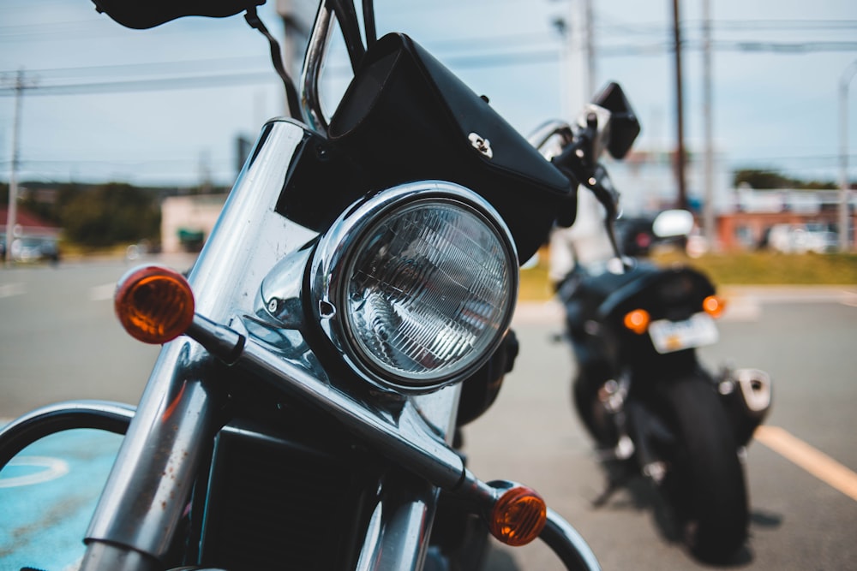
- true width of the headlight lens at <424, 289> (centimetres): 18
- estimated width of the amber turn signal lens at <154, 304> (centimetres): 7
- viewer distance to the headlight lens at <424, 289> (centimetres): 85
